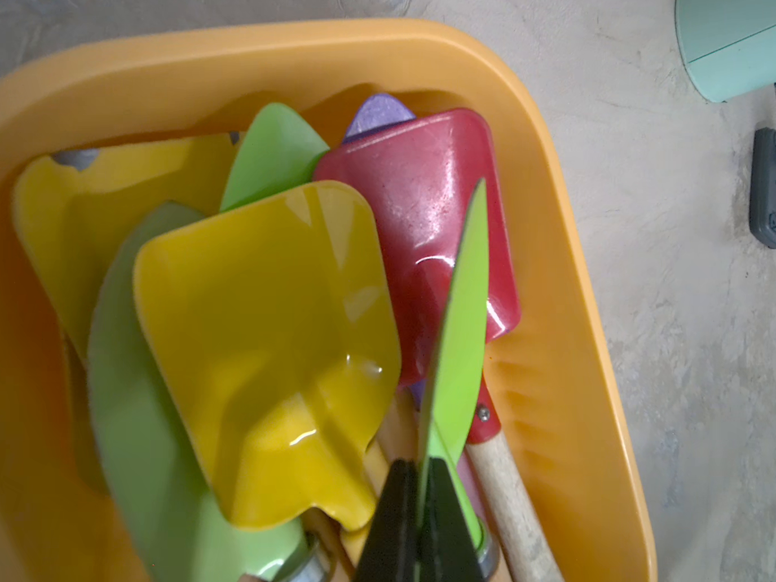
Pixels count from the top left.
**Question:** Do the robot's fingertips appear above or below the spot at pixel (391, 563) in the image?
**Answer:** Above.

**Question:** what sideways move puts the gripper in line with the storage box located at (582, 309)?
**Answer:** Right: 6.1 cm.

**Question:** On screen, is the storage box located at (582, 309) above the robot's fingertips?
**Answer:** Yes.

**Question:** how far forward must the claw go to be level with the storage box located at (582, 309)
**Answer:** 5.7 cm.

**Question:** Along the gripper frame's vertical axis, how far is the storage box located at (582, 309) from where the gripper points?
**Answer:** Up: 1.0 cm.

